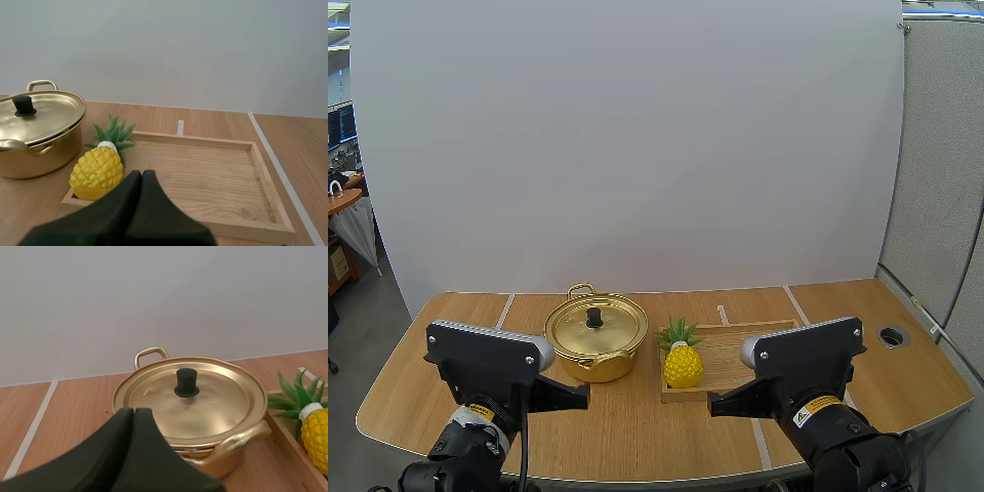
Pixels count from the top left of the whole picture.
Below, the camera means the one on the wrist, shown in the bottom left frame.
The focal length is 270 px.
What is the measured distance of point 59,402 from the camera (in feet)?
1.428

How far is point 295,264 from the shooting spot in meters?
0.450

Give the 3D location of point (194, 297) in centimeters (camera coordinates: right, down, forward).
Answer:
(5.4, -12.6, 45.7)

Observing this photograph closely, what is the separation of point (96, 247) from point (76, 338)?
0.518 feet

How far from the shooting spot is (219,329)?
0.491 m

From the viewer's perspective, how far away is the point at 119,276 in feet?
1.396

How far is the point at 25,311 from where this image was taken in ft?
1.422

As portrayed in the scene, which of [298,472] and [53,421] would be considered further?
[53,421]

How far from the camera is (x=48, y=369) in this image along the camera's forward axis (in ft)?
1.598

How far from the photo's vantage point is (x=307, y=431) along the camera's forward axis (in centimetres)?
27.1

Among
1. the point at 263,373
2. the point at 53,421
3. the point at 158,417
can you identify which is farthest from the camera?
the point at 263,373

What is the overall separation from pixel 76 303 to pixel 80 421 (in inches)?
7.70

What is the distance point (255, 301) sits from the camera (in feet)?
1.553

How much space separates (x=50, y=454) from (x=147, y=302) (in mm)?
276

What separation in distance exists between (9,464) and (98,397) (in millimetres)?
157

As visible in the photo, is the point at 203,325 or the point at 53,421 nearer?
the point at 53,421

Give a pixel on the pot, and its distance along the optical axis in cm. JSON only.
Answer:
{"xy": [190, 408], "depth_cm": 27.4}

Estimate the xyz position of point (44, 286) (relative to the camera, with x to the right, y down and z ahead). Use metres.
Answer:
(-0.195, -0.133, 0.419)
